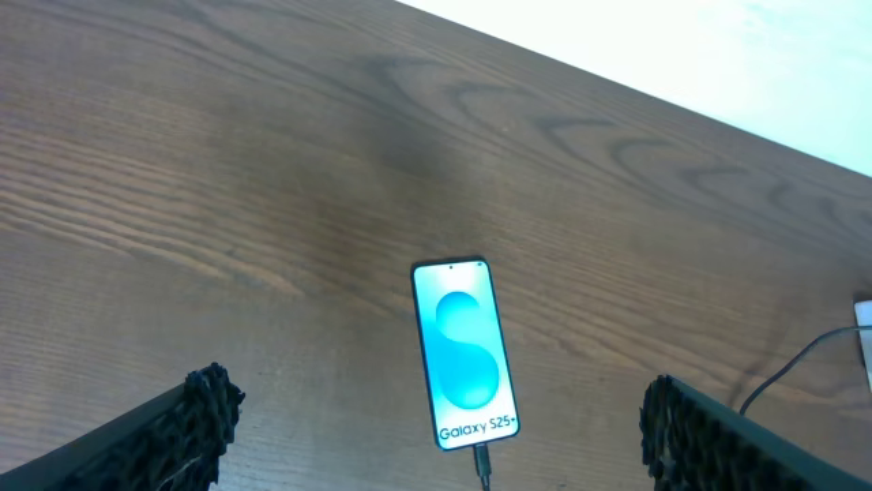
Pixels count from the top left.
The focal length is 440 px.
**Please report the distance between the fingertips and the phone at (473, 408).
[A] 11.8 inches
[B] 5.7 inches**
A

